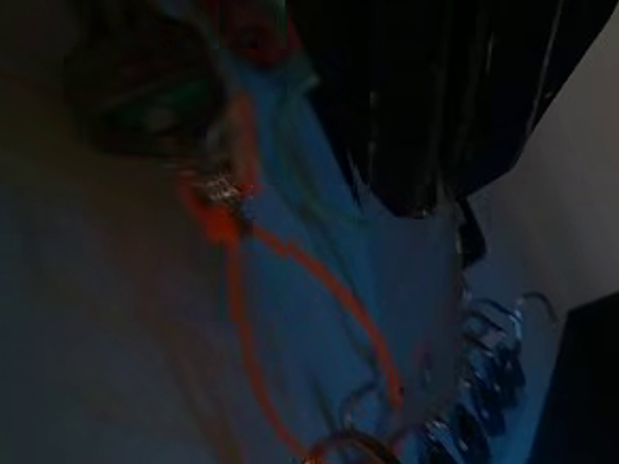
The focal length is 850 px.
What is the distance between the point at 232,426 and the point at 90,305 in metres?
0.030

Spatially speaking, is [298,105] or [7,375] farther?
[298,105]

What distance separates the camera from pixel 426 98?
0.084 meters

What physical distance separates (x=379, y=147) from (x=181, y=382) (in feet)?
0.144

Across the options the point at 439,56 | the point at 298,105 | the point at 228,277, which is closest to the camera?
the point at 439,56

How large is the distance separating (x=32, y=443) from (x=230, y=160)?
74 millimetres

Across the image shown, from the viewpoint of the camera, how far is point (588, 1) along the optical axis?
0.074m

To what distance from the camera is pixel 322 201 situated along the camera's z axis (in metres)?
0.194

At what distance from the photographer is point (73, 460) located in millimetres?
90

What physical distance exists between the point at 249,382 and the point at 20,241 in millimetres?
46

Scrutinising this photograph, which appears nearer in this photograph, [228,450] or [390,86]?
[390,86]

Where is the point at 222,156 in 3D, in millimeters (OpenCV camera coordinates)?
(-14, -12, 144)

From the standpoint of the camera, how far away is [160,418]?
10.6 cm

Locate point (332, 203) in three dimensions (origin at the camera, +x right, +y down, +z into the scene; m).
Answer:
(0.006, -0.006, 0.200)

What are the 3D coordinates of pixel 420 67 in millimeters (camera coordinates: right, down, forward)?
(10, -15, 81)

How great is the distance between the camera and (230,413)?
12.1 centimetres

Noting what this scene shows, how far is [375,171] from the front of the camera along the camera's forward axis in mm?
97

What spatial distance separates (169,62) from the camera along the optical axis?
0.408 feet

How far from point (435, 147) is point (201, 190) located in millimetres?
57

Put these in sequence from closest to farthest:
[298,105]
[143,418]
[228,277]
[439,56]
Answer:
1. [439,56]
2. [143,418]
3. [228,277]
4. [298,105]

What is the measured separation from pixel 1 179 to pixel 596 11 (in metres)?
0.066

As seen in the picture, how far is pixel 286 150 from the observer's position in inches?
7.31

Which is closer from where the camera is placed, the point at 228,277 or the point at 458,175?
the point at 458,175
